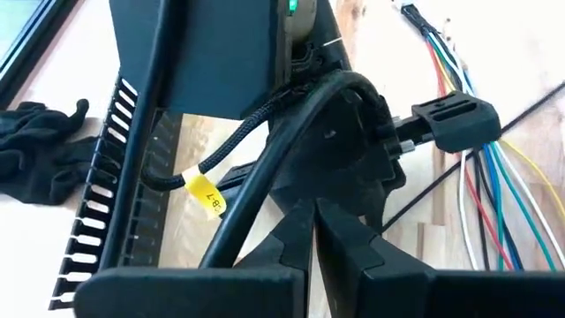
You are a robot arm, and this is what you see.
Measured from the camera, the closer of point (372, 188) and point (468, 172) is point (372, 188).
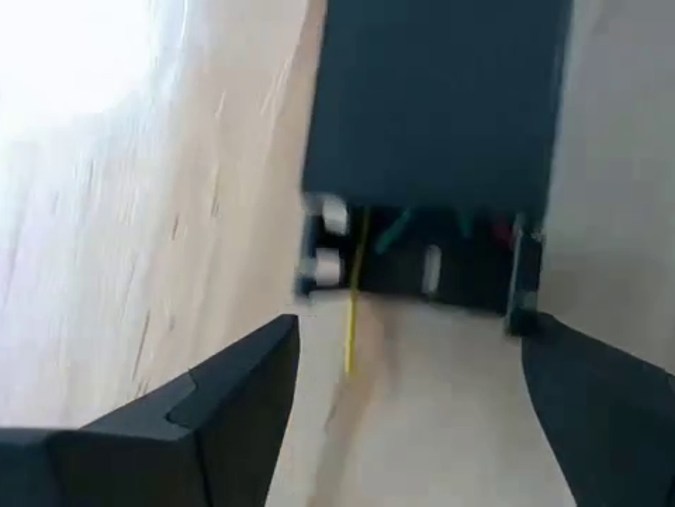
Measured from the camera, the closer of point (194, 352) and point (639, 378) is point (639, 378).
